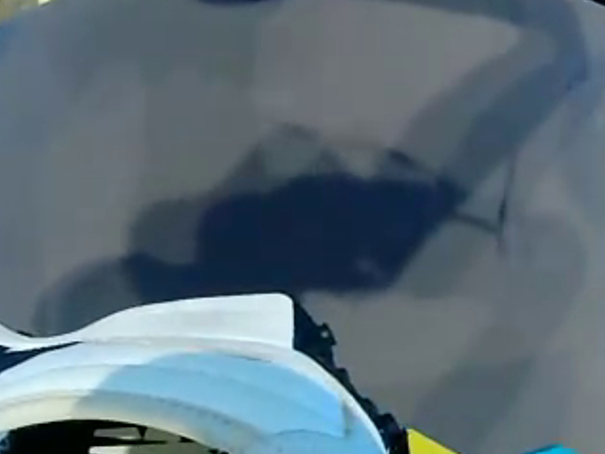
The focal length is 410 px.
lens-to-spot at (500, 189) distance ... 41.0cm
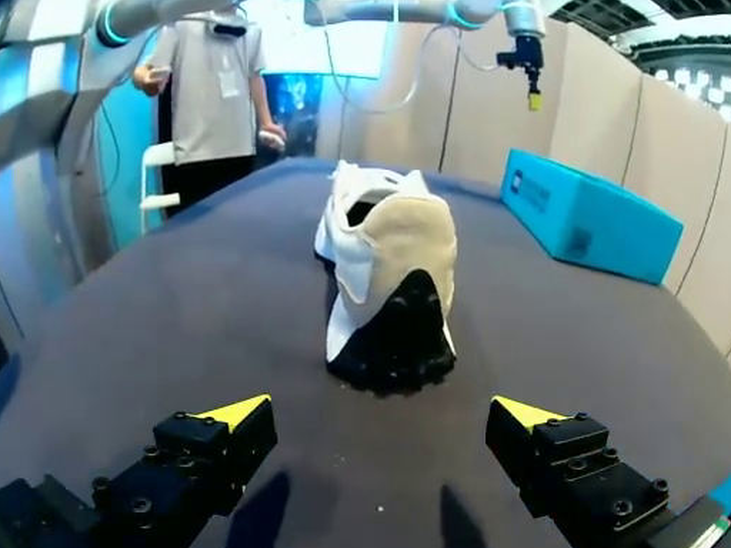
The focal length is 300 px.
lens-to-spot at (511, 274) distance ... 35.0cm
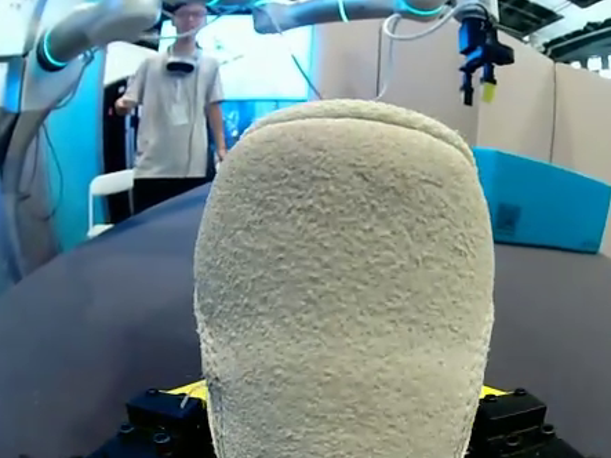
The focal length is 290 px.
lens-to-spot at (214, 44) distance ... 160.5cm
